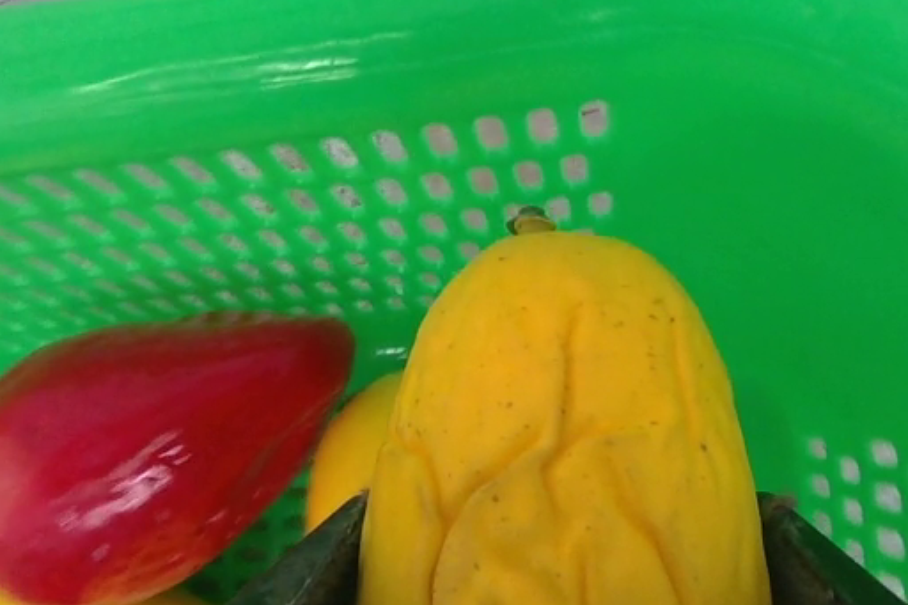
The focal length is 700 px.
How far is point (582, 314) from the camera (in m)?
0.084
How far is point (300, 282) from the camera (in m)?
0.133
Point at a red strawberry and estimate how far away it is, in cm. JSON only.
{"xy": [137, 447], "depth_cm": 11.2}
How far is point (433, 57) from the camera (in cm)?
8.7
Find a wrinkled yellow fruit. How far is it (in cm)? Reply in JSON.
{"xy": [563, 456], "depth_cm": 7.6}
